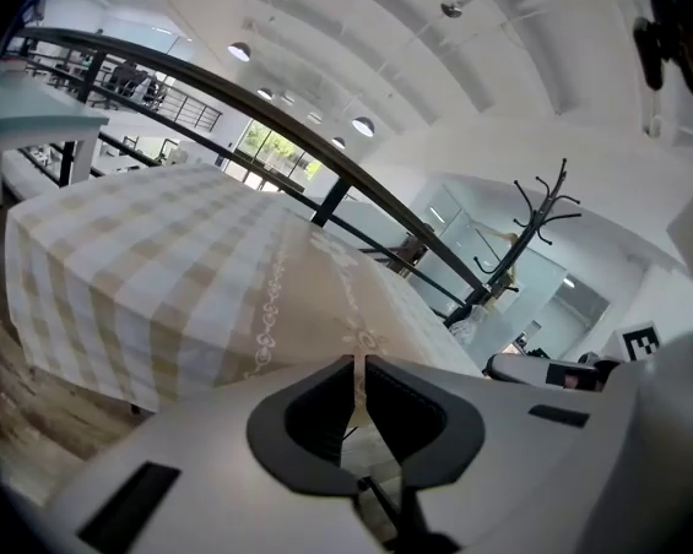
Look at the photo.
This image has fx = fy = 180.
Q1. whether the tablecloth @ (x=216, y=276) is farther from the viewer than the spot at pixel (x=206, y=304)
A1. yes

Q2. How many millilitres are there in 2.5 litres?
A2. There are 2500 millilitres in 2.5 litres.

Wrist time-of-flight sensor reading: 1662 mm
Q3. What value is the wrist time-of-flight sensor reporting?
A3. The wrist time-of-flight sensor is reporting 1662 mm.

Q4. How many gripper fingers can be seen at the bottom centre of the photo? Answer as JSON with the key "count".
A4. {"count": 2}

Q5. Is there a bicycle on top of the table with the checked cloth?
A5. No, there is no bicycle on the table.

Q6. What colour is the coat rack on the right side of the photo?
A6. Black

